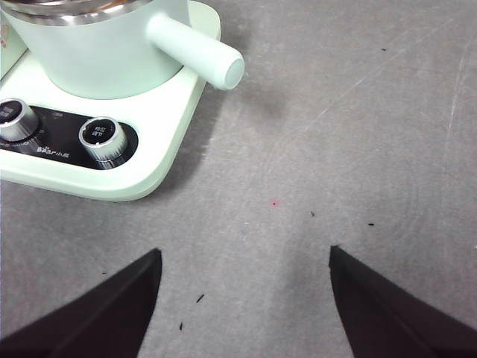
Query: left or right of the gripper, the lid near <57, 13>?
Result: left
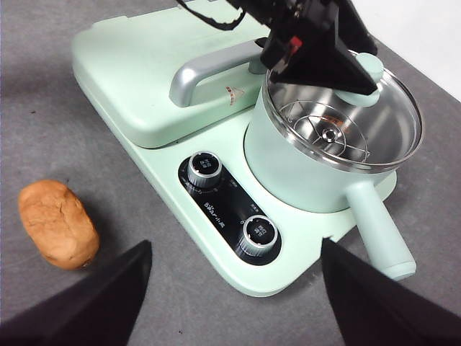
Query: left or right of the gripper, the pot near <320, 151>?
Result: right
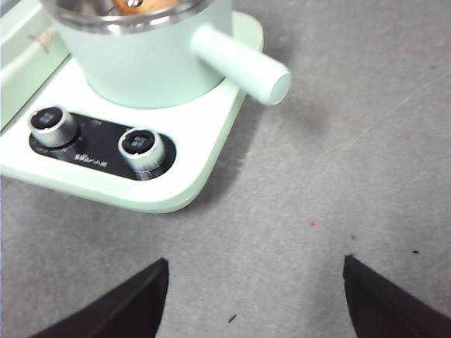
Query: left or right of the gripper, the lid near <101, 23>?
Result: left
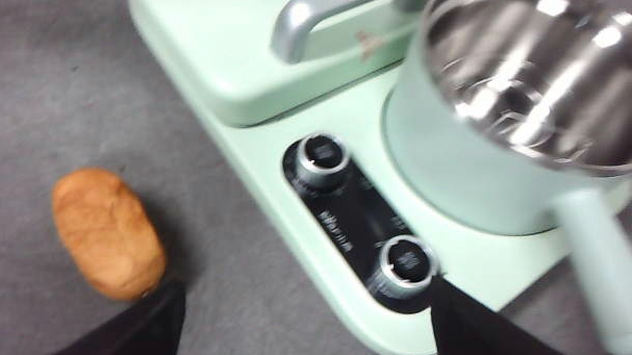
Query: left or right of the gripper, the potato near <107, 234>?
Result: left
